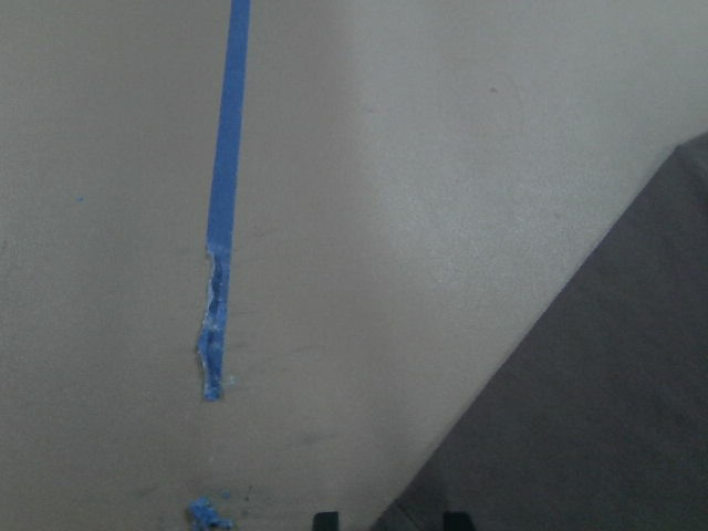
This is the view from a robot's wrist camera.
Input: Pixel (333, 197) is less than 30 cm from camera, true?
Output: Yes.
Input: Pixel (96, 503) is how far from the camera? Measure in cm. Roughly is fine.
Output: Somewhere near 16 cm.
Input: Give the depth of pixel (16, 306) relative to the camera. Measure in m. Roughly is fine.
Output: 0.18 m, roughly.
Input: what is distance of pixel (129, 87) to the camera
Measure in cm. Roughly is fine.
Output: That's 23 cm.
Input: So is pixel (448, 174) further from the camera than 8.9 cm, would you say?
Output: Yes.
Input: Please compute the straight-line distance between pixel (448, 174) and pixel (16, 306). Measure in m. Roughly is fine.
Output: Roughly 0.17 m.
